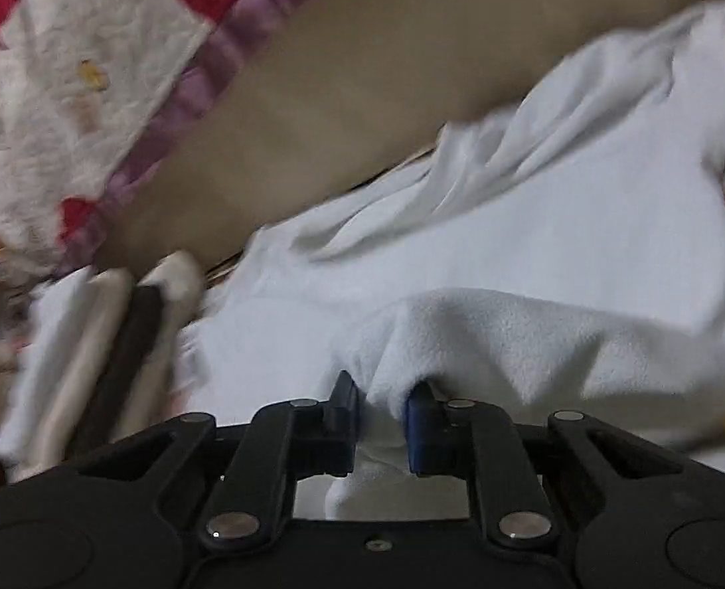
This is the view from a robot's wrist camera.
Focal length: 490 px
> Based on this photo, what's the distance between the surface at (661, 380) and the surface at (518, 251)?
Around 7in.
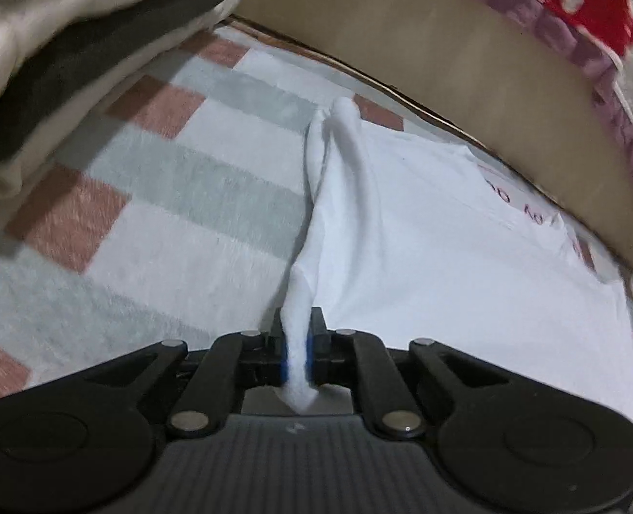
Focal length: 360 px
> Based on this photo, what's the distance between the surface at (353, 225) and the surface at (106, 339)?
Around 6in.
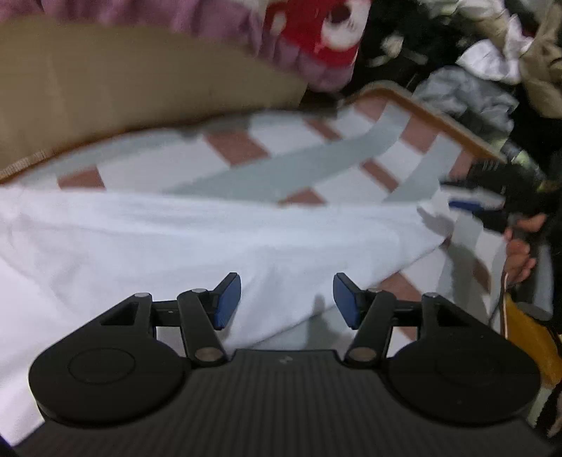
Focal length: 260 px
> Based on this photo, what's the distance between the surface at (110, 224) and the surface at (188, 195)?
Around 3in.
